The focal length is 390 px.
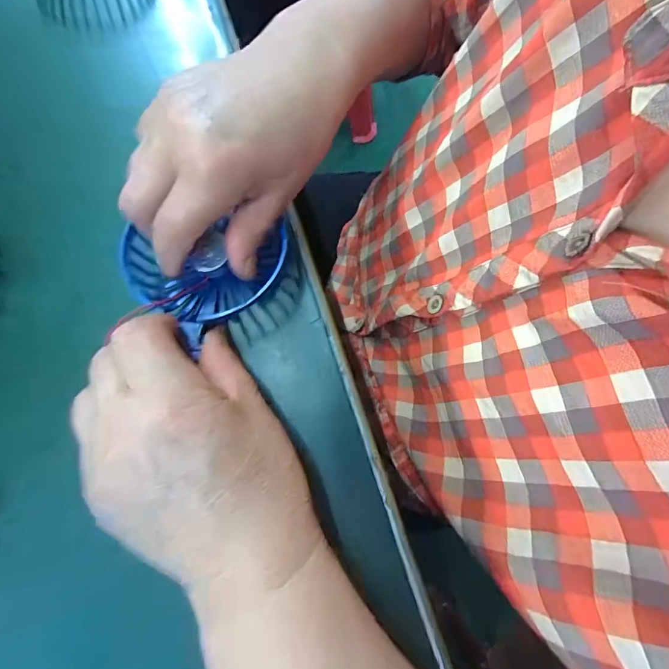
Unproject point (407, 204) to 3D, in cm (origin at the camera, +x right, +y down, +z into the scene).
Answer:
(5.3, -9.5, 27.5)

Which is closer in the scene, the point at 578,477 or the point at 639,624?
the point at 639,624

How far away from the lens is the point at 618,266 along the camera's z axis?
0.153 m

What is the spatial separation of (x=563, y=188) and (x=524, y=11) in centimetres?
10.4

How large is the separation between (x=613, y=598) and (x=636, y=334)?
0.100m

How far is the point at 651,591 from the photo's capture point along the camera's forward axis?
149 millimetres

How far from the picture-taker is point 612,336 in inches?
6.23

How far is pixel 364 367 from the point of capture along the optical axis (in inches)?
14.34

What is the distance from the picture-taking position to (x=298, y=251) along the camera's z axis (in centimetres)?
25.1

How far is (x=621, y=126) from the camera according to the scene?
151mm

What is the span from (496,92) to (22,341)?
0.313 m

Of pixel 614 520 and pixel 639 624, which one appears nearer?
pixel 639 624

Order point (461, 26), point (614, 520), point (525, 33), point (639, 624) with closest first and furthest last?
point (639, 624) < point (614, 520) < point (525, 33) < point (461, 26)

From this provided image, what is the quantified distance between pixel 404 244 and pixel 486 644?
21.46 inches

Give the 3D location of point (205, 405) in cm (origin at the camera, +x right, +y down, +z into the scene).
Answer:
(-5.0, 2.7, 16.2)

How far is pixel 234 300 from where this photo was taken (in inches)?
9.46

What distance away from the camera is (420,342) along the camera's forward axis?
275 millimetres

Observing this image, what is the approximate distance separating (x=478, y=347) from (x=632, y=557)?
112 mm

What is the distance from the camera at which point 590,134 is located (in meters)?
0.160

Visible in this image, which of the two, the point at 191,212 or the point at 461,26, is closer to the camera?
the point at 191,212

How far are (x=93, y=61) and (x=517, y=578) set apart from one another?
49.2 cm

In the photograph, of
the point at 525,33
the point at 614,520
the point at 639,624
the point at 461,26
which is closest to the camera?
the point at 639,624

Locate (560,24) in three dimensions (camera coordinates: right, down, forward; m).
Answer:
(0.103, -0.141, 0.162)
